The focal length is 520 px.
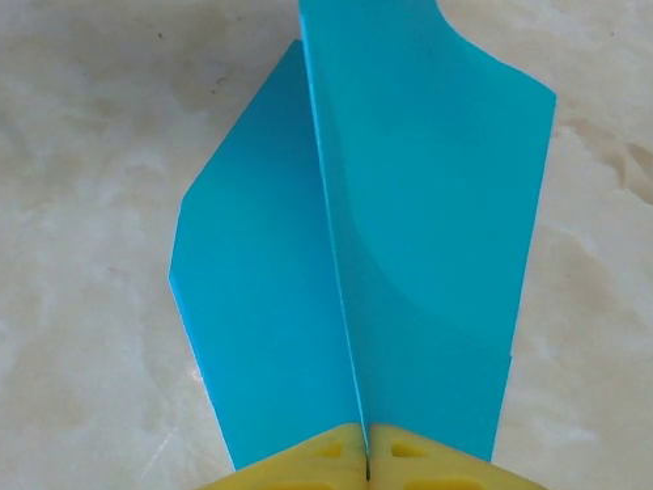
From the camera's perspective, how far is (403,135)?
0.426ft

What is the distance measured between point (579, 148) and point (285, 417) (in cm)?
12.6

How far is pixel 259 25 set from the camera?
202 millimetres

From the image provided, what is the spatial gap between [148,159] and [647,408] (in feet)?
0.510

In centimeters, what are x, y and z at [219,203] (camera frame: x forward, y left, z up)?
(14.6, 3.0, 1.1)

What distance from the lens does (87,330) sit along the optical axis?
133mm

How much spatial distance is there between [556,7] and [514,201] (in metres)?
0.113

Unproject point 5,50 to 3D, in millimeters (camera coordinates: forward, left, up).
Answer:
(196, 117, 71)

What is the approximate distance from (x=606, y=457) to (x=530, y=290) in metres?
0.045

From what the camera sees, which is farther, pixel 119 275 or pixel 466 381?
pixel 119 275

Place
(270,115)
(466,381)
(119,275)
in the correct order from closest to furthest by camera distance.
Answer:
(466,381) < (119,275) < (270,115)

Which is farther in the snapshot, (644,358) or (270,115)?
(270,115)

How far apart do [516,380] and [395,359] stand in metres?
0.034

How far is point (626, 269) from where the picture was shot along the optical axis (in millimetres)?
138

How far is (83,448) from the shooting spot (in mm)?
117

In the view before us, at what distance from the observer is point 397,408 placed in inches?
4.19

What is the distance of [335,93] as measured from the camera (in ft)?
0.412

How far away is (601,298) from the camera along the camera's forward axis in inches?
5.25

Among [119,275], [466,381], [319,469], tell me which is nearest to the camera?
[319,469]

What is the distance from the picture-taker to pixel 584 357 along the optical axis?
0.125 meters

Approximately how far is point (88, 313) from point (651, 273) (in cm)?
15.2

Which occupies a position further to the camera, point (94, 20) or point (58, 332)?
point (94, 20)

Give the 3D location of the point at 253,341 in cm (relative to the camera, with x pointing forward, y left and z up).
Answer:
(12.3, 1.7, -2.3)
